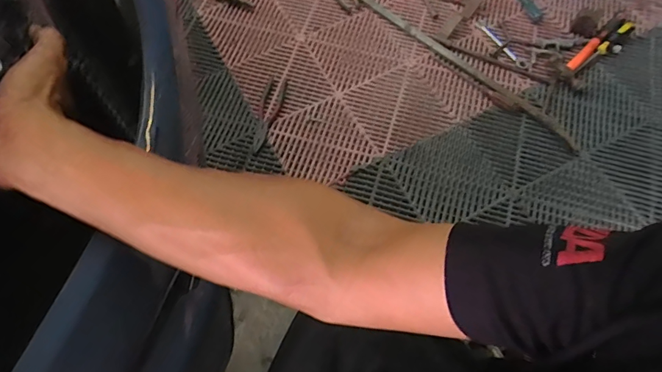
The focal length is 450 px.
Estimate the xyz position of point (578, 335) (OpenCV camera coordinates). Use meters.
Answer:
(0.132, 0.080, 0.241)

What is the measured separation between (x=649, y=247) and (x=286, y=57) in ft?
3.251

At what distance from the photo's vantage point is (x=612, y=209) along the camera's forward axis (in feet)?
3.214

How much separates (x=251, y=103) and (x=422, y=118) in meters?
0.403

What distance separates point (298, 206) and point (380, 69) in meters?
0.872

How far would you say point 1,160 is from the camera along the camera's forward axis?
318mm

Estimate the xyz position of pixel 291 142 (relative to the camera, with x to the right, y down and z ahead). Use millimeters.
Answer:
(-90, -98, 1012)

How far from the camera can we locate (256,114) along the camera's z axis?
1.043 metres

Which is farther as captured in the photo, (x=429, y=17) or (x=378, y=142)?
(x=429, y=17)

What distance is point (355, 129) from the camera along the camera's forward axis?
40.62 inches

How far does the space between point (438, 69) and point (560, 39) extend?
13.63 inches

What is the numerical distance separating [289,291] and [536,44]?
1.097 meters

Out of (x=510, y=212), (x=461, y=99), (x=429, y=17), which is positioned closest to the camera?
(x=510, y=212)

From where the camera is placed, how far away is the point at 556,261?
24.6cm

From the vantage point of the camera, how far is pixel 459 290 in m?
0.263

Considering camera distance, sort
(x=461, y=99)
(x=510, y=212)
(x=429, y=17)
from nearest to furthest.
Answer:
(x=510, y=212) < (x=461, y=99) < (x=429, y=17)

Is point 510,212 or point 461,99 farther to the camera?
point 461,99

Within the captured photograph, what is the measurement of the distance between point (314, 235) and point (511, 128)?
2.858 ft

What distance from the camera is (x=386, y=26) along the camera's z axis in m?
1.170

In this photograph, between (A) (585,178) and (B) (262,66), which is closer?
(A) (585,178)

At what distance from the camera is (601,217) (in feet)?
3.196

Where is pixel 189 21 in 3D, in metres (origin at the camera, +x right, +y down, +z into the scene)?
(-0.366, -0.426, 1.170)

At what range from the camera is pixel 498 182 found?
985 mm
